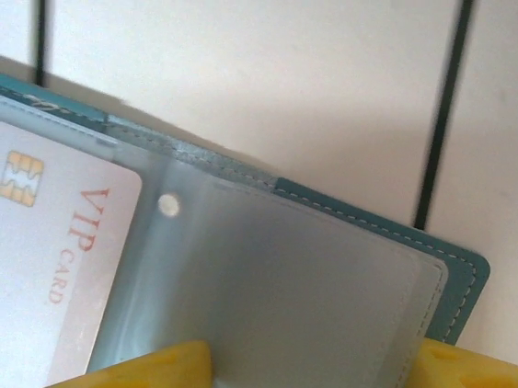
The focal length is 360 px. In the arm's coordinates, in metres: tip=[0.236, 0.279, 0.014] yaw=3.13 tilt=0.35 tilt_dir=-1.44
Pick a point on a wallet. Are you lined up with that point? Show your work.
Wallet: at (314, 294)
Where the gripper would land: (302, 358)
Error right in the image ≈ 0.003 m
Error up in the image ≈ 0.018 m
Image right, in the arm's axes = (cos(yaw), sin(yaw)) = (cos(3.13), sin(3.13)) = (-1.000, 0.012)
Image up, in the arm's axes = (-sin(yaw), cos(yaw)) = (-0.012, -1.000)
Move = error right · image right + error up · image up = 0.003 · (-1.000, 0.012) + 0.018 · (-0.012, -1.000) = (-0.003, -0.018) m
New position = tip + move = (0.236, 0.279) + (-0.003, -0.018) = (0.233, 0.261) m
Distance to move = √((-0.003)² + (-0.018)²) = 0.018 m
Lined up (within 0.02 m)? 0.018 < 0.02, so yes
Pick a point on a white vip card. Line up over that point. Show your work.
White vip card: at (68, 201)
Where the gripper would land: (302, 358)
Error right in the image ≈ -0.054 m
Error up in the image ≈ 0.041 m
Image right, in the arm's axes = (cos(yaw), sin(yaw)) = (cos(3.13), sin(3.13)) = (-1.000, 0.012)
Image up, in the arm's axes = (-sin(yaw), cos(yaw)) = (-0.012, -1.000)
Move = error right · image right + error up · image up = -0.054 · (-1.000, 0.012) + 0.041 · (-0.012, -1.000) = (0.054, -0.042) m
New position = tip + move = (0.236, 0.279) + (0.054, -0.042) = (0.290, 0.237) m
Distance to move = √(0.054² + (-0.042)²) = 0.068 m
Lined up to begin with (within 0.02 m)? 0.068 ≥ 0.02, so no
